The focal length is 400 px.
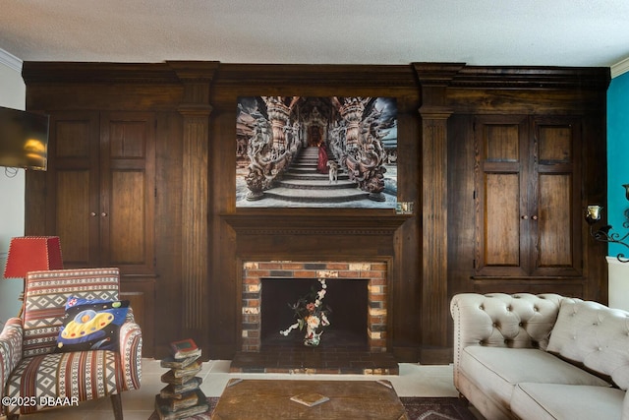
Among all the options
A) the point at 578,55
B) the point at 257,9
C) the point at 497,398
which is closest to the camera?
the point at 497,398

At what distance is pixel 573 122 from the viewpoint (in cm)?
366

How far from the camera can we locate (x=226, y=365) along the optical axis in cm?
348

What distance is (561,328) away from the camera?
8.16 feet

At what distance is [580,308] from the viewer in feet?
8.12

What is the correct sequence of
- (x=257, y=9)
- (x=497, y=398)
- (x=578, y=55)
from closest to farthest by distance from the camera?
(x=497, y=398), (x=257, y=9), (x=578, y=55)

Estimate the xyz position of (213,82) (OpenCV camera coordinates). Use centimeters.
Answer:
(-91, -116, 362)

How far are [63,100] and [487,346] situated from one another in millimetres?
4029

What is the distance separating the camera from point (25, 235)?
11.8 ft

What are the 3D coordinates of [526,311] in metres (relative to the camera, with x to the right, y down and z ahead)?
(1.42, 0.68, 2.69)

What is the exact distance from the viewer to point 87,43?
318 cm

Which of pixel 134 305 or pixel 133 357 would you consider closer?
pixel 133 357

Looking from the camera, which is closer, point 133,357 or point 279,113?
point 133,357

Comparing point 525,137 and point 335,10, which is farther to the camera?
point 525,137

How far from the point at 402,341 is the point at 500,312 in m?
1.15

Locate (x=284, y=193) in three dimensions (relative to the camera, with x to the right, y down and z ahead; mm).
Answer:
(-270, -151, 3607)

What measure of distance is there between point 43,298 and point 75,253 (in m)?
1.10

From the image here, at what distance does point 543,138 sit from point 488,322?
6.41ft

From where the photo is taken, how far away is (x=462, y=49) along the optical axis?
323cm

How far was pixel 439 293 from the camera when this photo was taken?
355 centimetres

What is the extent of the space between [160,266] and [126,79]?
1.72 m

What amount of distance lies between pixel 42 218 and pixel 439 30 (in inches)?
145

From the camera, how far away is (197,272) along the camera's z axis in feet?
11.6
